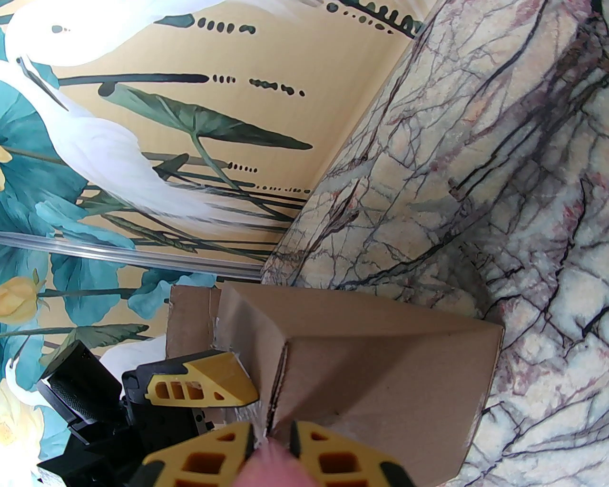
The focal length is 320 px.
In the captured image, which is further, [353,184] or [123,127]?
[123,127]

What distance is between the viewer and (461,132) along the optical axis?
0.756 ft

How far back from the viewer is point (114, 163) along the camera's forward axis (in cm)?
54.3

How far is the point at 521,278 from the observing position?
16.5 centimetres

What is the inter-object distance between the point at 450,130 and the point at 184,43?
1.090ft

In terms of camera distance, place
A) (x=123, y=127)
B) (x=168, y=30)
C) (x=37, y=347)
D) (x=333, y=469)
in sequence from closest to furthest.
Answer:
1. (x=333, y=469)
2. (x=168, y=30)
3. (x=123, y=127)
4. (x=37, y=347)

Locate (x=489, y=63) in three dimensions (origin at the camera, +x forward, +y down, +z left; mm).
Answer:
(186, -157, -186)

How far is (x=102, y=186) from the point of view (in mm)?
601

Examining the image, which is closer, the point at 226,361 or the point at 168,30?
the point at 226,361

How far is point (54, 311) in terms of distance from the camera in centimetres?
74.7

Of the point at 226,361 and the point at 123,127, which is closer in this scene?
the point at 226,361

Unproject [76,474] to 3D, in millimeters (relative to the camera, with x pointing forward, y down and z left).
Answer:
(108, 122, 106)

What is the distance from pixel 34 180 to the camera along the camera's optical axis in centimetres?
55.5

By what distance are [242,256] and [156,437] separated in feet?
2.434

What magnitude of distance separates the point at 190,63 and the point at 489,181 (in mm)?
381

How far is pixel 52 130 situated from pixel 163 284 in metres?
0.559

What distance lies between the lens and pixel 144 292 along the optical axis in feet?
2.835

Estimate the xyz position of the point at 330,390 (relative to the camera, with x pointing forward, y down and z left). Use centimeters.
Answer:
(13.8, 6.7, -2.7)

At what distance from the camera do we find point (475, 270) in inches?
8.30

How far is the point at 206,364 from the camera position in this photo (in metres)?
0.161

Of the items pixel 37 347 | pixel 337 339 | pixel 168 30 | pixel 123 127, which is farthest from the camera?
pixel 37 347

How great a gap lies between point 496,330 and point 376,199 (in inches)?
9.20

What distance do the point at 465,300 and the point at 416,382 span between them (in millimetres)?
103
